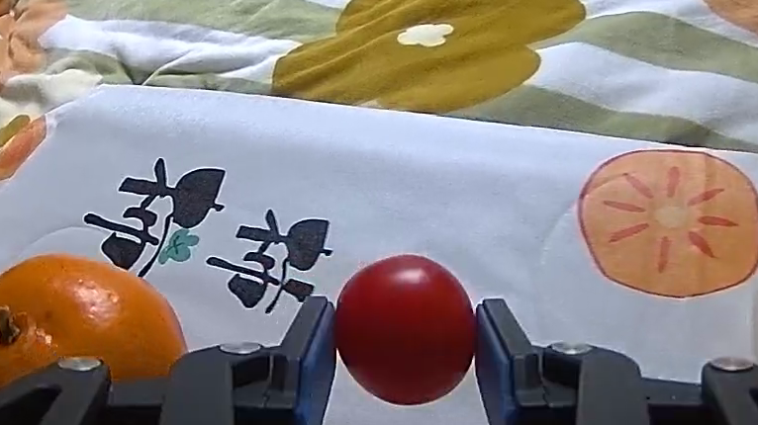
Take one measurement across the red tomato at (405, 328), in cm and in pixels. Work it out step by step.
Real span ≈ 2.9 cm
Opposite edges: (405, 255), (405, 404)
Span in pixels = 404 − 255 = 149 px
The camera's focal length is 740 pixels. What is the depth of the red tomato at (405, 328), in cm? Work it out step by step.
Depth = focal length × real span ÷ span in pixels = 740 × 2.9 ÷ 149 = 14.4 cm
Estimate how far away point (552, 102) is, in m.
0.596
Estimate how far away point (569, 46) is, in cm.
65.1
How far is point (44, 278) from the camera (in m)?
0.142
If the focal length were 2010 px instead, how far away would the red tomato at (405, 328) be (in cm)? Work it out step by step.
Depth = focal length × real span ÷ span in pixels = 2010 × 2.9 ÷ 149 = 39.1 cm
